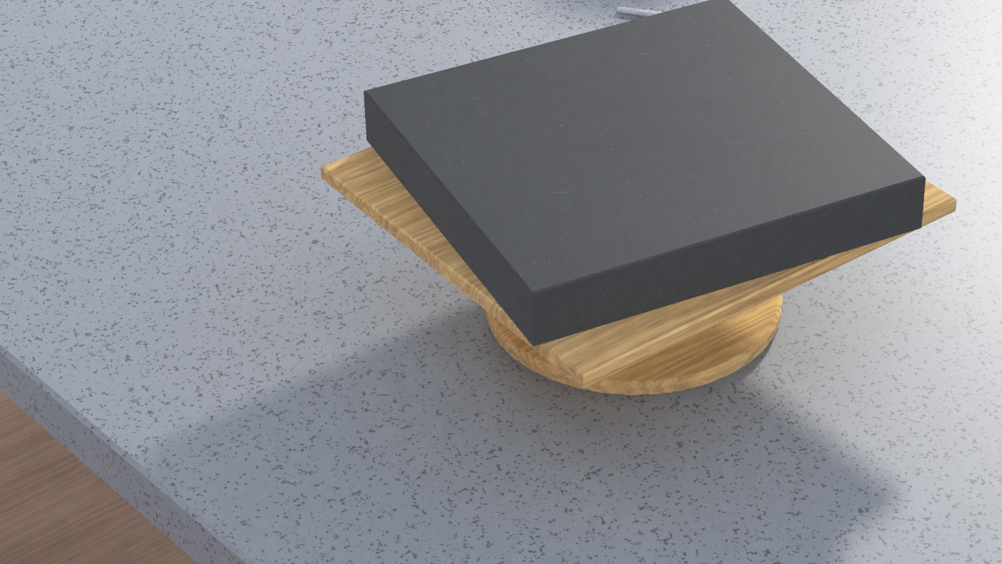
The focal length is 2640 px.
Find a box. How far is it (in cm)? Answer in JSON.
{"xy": [638, 167], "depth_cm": 114.5}
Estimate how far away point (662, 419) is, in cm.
115.9
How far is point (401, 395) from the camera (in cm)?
117.7
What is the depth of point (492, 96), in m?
1.20
